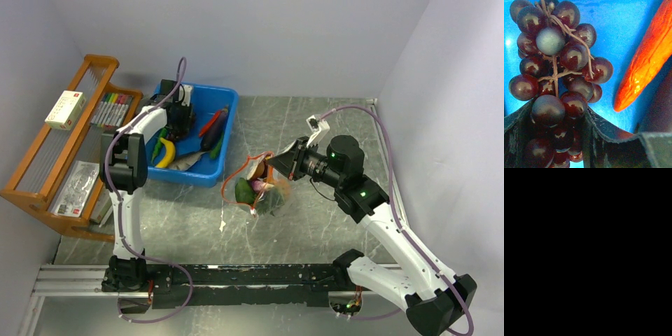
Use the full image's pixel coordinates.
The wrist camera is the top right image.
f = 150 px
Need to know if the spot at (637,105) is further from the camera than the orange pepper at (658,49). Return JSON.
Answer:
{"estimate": true}
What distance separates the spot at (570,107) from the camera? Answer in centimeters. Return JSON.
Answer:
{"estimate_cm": 10.8}
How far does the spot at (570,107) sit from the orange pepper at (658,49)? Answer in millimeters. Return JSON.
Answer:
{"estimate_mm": 89}
